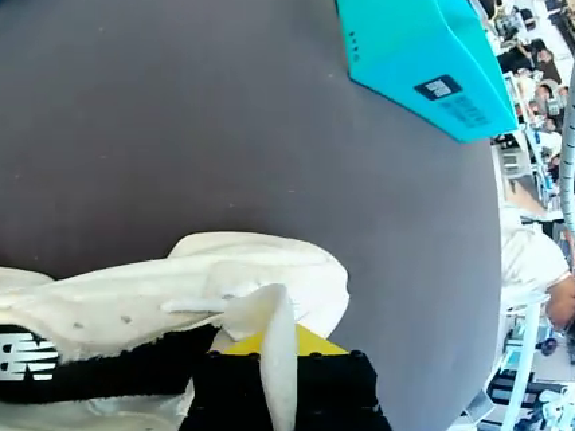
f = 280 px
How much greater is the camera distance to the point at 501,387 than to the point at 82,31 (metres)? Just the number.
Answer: 1.723
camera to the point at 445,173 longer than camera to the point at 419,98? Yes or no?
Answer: Yes
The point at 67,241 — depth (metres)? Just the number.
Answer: 0.141
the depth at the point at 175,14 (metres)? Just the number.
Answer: 0.191
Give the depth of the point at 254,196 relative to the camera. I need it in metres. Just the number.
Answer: 0.222
